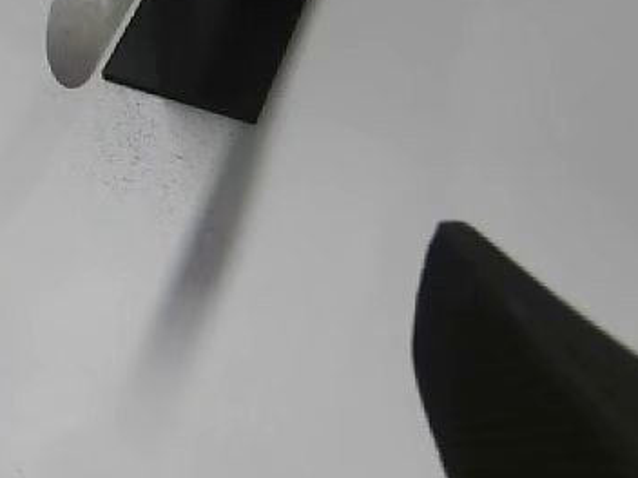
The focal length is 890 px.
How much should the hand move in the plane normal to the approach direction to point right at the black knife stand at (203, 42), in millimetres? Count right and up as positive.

[3, -61]

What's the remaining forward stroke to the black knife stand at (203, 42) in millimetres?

271

